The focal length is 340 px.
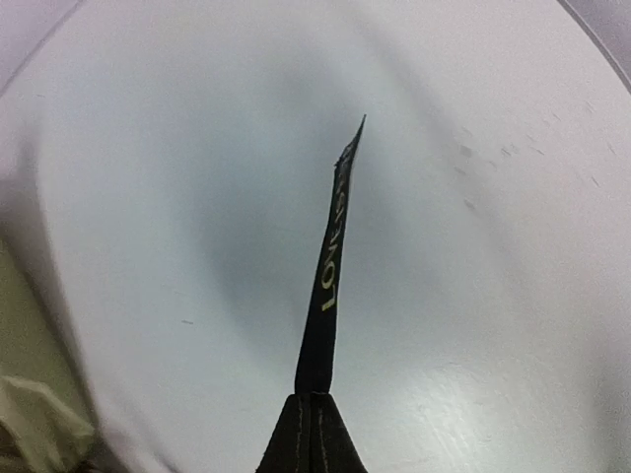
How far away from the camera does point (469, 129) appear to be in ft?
0.582

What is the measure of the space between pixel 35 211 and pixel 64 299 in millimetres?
94

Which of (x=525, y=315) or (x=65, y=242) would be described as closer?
(x=525, y=315)

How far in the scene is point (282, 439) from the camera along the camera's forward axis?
0.223 feet

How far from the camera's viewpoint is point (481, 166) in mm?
175

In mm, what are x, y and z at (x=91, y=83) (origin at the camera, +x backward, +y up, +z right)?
(-243, 140, -197)

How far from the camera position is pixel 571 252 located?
16.0 centimetres

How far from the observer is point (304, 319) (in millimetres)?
190

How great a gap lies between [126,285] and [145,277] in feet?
0.063

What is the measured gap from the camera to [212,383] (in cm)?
19.9

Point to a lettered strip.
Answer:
[329, 256]

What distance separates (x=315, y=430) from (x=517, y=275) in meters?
0.154

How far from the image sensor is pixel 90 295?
0.225m

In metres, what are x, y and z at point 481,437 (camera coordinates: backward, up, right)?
(-0.163, -0.121, 0.105)

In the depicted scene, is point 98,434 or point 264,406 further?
point 98,434

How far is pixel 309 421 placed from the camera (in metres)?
0.072

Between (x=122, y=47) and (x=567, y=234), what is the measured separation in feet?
1.205

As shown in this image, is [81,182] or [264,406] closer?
[264,406]
